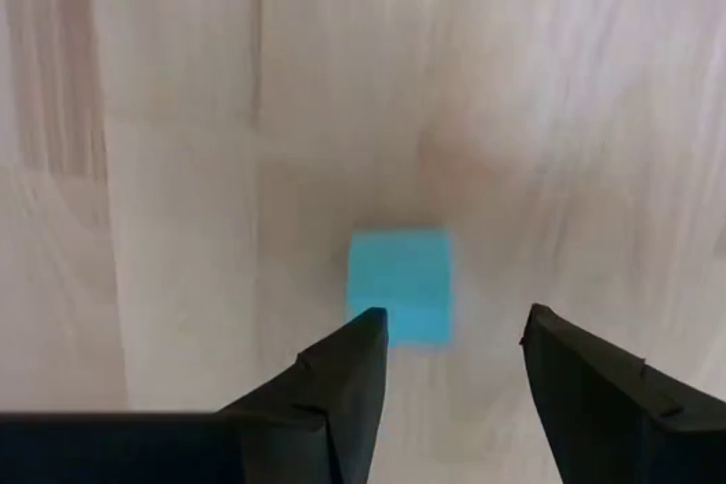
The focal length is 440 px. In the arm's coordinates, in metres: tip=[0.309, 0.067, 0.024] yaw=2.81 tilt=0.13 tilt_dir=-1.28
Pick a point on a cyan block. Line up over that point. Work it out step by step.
Cyan block: pixel (400, 284)
Going straight down, the gripper lands at: (462, 281)
Offset right in the image ≈ -0.017 m
Offset up in the image ≈ 0.006 m
Image right, in the arm's axes = (cos(yaw), sin(yaw)) = (cos(2.81), sin(2.81)) = (-0.946, 0.326)
Image up, in the arm's axes = (-sin(yaw), cos(yaw)) = (-0.326, -0.946)
Move = offset right * image right + offset up * image up = -0.017 * (-0.946, 0.326) + 0.006 * (-0.326, -0.946) = (0.014, -0.011) m
Target = tip + move = (0.309, 0.067) + (0.014, -0.011) = (0.323, 0.056) m
Distance to move = sqrt(0.014^2 + (-0.011)^2) = 0.018 m
Lined up already (within 0.02 m)? 0.018 < 0.02, so yes
